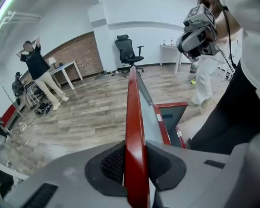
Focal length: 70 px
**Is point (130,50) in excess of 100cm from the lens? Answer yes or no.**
yes

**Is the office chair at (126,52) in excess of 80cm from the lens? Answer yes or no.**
yes

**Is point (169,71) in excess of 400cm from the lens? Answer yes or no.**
no

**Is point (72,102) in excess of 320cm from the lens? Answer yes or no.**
no

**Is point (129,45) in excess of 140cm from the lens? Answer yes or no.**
yes

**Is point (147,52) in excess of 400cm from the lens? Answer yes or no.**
no

